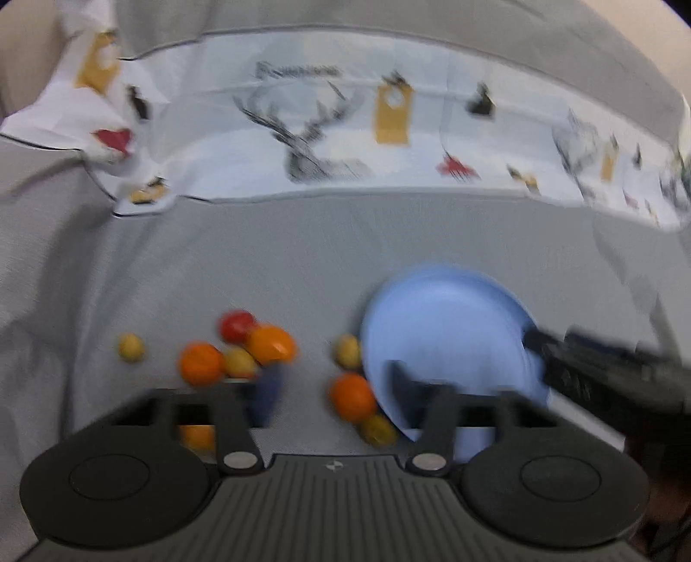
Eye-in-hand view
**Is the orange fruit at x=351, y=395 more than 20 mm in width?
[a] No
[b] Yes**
[b]

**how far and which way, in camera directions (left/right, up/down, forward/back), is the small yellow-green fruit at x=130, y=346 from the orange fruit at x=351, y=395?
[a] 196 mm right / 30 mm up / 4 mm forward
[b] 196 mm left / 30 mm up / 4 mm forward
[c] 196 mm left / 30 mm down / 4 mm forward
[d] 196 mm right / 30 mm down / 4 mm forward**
[b]

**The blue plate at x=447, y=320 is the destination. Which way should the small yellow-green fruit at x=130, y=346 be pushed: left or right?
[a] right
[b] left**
[a]

